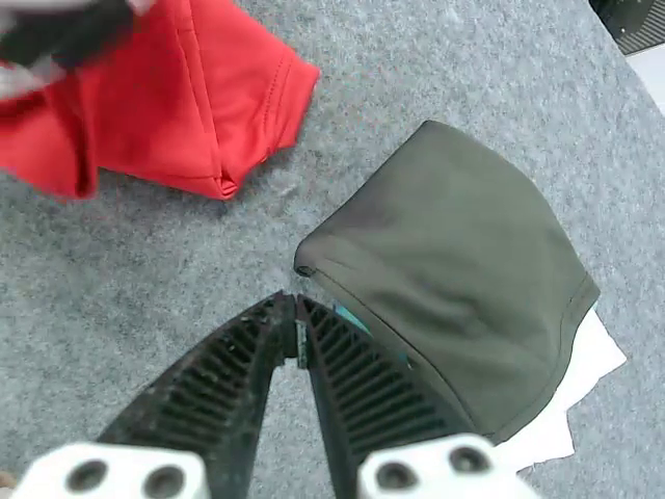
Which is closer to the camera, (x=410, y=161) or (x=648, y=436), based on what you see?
(x=410, y=161)

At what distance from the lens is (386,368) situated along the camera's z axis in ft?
0.34

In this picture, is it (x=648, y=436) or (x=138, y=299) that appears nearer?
(x=138, y=299)

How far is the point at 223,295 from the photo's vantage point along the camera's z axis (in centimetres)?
28.3

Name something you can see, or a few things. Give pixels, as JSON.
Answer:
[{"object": "teal shirt", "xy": [356, 315]}]

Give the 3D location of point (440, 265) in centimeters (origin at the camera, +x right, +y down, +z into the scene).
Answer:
(6.2, 1.2, 25.9)

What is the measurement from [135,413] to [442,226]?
0.21m

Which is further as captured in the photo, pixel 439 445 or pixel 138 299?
pixel 138 299

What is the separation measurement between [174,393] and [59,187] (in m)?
0.18

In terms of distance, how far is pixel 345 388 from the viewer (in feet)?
0.32

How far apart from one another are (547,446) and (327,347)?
0.24 m

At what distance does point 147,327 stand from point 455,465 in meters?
0.23

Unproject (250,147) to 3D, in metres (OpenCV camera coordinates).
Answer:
(-0.043, -0.055, 0.268)

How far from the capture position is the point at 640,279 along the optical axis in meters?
0.40

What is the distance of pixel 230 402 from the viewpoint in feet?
0.30

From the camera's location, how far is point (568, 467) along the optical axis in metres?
0.37

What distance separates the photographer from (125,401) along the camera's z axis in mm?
265

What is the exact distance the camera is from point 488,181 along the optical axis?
293mm
